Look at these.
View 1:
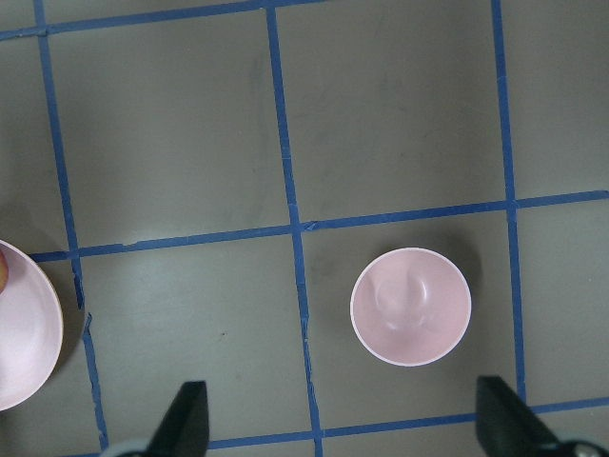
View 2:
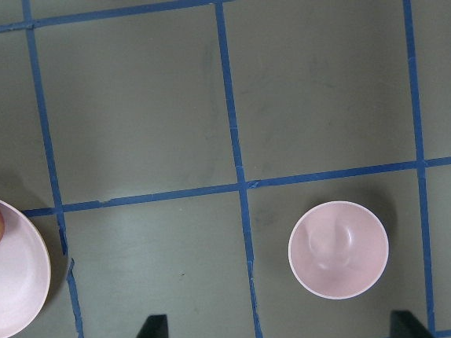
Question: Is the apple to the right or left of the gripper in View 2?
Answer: left

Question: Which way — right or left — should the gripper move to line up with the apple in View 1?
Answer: left

